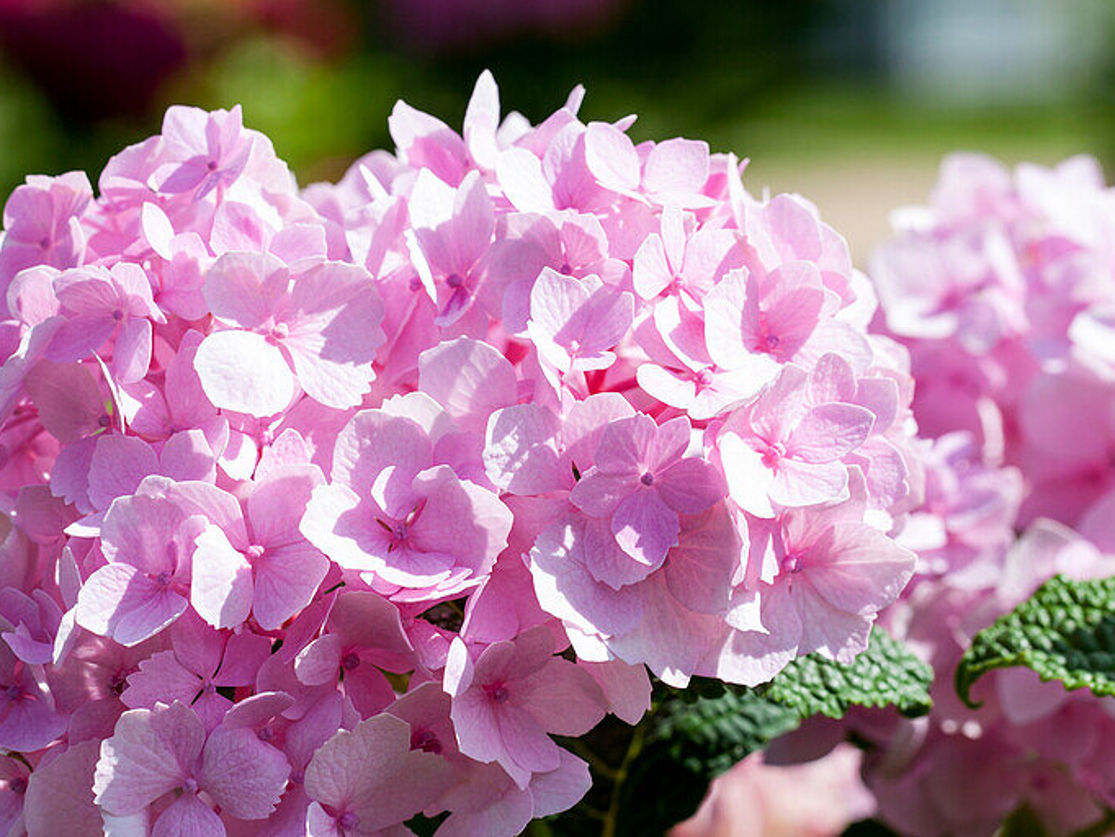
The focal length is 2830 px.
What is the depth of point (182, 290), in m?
0.501
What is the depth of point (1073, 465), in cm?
59.5
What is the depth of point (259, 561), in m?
0.476
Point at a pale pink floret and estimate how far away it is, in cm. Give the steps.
Pixel: (182, 788)
Endpoints: (95, 787), (280, 790)
Apparent size = sqrt((280 - 95)^2 + (790 - 787)^2) = 185 px
Actual size ≈ 3.1 cm
Distance from the camera = focal length * actual size / apparent size = 2830 * 3.1 / 185 = 47.4 cm
